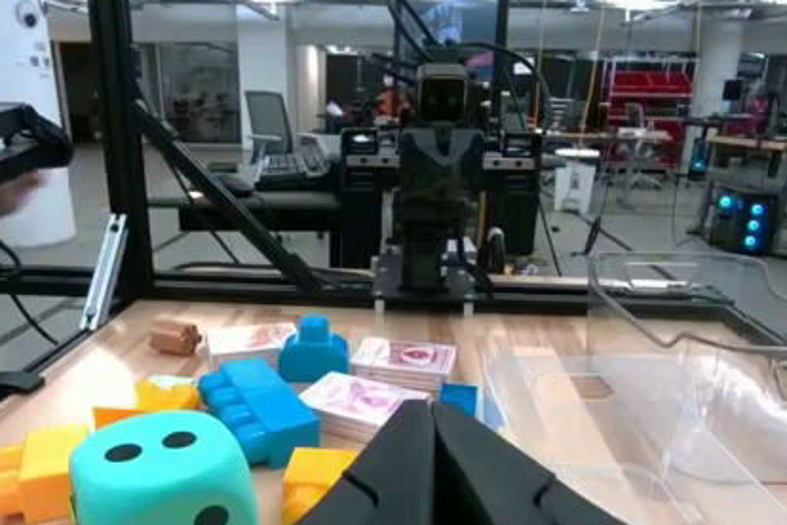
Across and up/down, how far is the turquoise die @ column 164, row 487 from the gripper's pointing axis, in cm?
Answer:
Move the gripper 10.6 cm to the left and 11.6 cm down.
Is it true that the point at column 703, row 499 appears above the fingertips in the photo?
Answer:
No.
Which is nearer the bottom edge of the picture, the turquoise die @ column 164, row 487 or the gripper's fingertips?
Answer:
The turquoise die @ column 164, row 487 is nearer the bottom of the picture than the gripper's fingertips.
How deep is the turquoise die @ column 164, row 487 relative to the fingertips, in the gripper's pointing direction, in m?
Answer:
Roughly 0.143 m.
